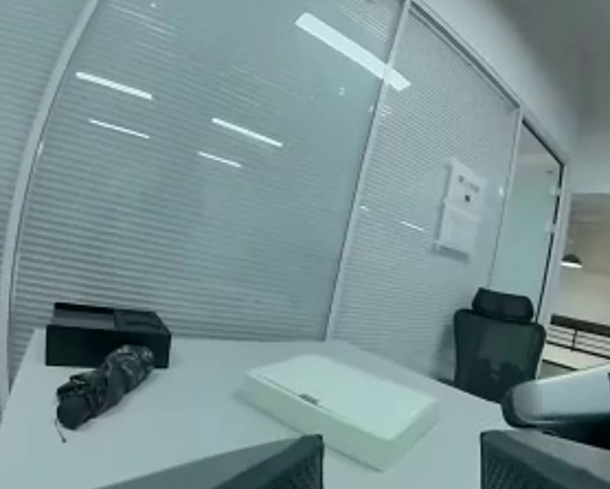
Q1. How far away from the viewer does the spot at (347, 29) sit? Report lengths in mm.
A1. It's about 1244 mm away.

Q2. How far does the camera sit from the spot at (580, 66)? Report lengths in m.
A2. 2.261 m or so.

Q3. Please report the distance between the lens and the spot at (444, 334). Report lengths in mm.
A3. Somewhere near 1610 mm.

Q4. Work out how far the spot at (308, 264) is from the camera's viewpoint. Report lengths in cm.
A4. It's about 123.1 cm away.

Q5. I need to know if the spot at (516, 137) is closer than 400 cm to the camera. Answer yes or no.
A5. yes

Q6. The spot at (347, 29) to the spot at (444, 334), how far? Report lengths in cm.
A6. roughly 152.0 cm

